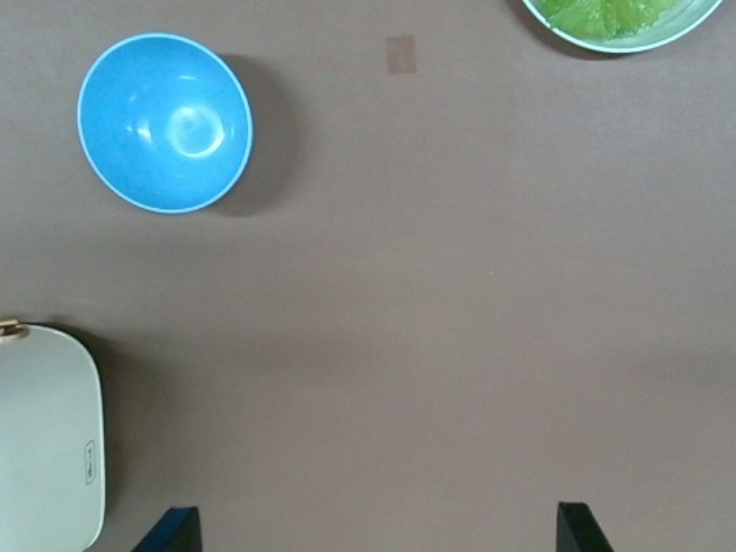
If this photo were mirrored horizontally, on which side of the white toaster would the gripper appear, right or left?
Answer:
Left.
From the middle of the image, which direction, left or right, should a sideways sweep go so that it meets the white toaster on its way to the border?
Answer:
Left.
